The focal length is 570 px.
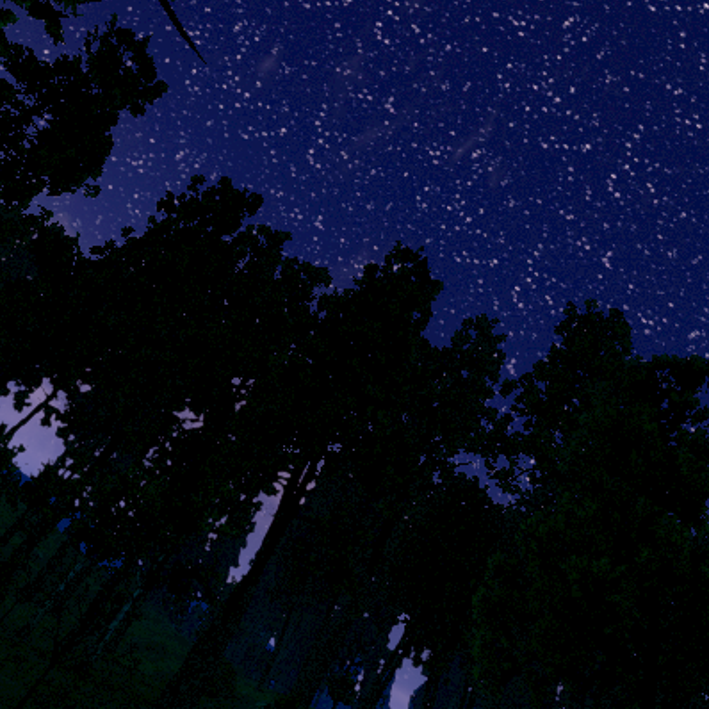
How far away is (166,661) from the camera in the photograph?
200ft

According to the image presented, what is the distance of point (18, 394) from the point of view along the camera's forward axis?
6541 centimetres

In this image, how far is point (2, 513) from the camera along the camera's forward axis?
244ft

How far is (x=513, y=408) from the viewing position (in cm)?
5590

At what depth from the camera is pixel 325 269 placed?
187ft
